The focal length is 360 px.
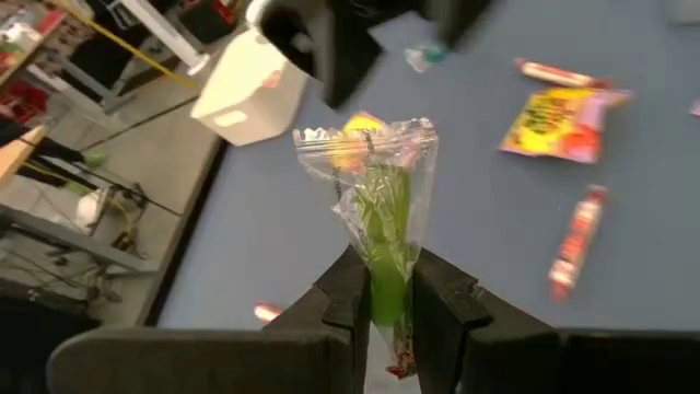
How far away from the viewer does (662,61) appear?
0.285 m

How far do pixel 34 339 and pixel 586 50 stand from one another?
2621 mm

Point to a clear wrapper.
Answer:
(377, 208)

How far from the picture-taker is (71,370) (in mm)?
35

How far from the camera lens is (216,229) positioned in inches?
19.15

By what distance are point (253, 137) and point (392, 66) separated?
0.755ft

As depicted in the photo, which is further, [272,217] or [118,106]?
[118,106]

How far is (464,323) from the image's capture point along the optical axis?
6.0 cm

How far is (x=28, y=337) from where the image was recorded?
1.864 metres

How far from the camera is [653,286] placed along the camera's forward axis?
0.700 ft

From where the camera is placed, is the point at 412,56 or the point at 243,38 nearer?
the point at 412,56

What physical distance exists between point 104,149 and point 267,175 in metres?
4.356

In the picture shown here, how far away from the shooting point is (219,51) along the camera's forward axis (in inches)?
142.62

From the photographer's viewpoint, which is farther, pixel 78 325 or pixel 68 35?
pixel 68 35

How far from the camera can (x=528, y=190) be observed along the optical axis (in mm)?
286

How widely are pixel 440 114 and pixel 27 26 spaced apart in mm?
4929

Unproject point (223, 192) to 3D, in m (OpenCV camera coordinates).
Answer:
(-0.192, -0.012, 0.526)

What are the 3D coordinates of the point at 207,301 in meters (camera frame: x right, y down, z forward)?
(-0.172, 0.119, 0.417)
